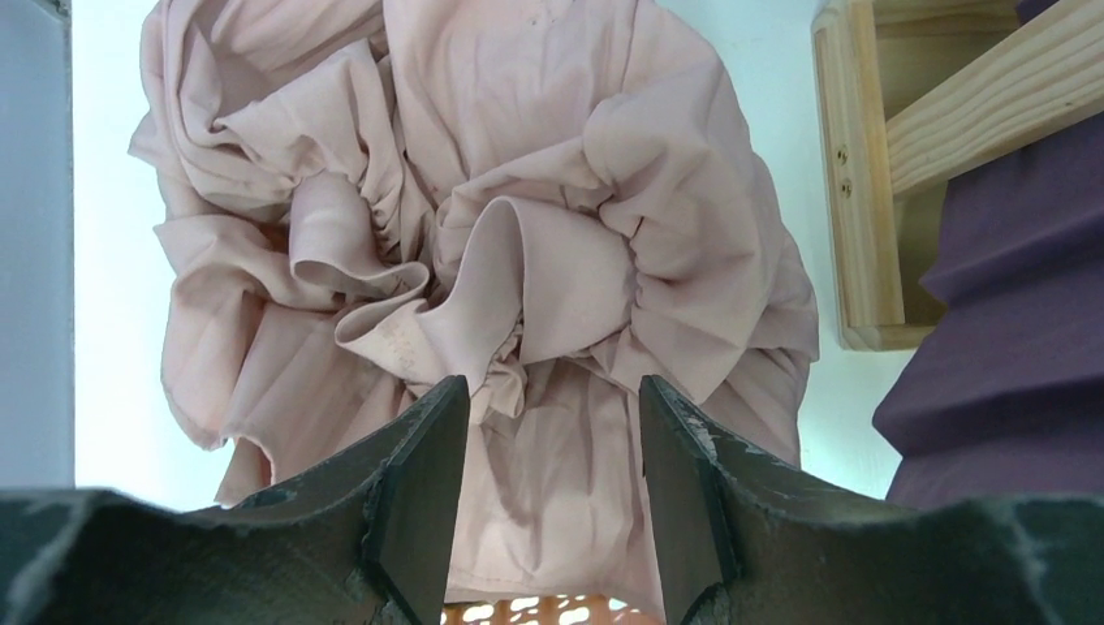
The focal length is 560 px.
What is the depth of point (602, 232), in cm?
19.3
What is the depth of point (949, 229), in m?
0.317
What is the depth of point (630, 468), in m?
0.223
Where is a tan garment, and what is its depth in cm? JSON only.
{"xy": [374, 130], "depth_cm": 21.1}
